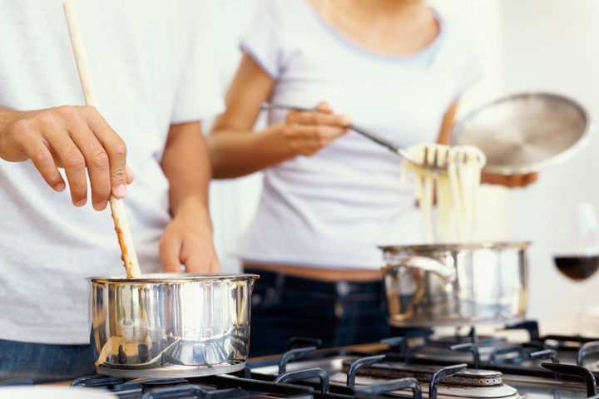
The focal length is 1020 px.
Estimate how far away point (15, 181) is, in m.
1.313
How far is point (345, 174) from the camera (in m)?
1.790
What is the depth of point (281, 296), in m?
1.755
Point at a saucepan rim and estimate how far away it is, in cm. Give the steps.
Pixel: (175, 278)
Edges: (87, 279), (259, 276)
Size in the image = sqrt((259 - 87)^2 + (279 - 276)^2) = 172 px
True size: about 20.3 cm
Distance from the camera = focal length * true size / size in the image = 1020 * 20.3 / 172 = 120.4 cm
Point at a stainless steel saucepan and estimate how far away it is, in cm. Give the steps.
Pixel: (170, 325)
Edges: (92, 328), (249, 320)
Size in the image = sqrt((249 - 92)^2 + (328 - 320)^2) = 157 px
True size: about 17.3 cm
Distance from the camera = focal length * true size / size in the image = 1020 * 17.3 / 157 = 112.4 cm
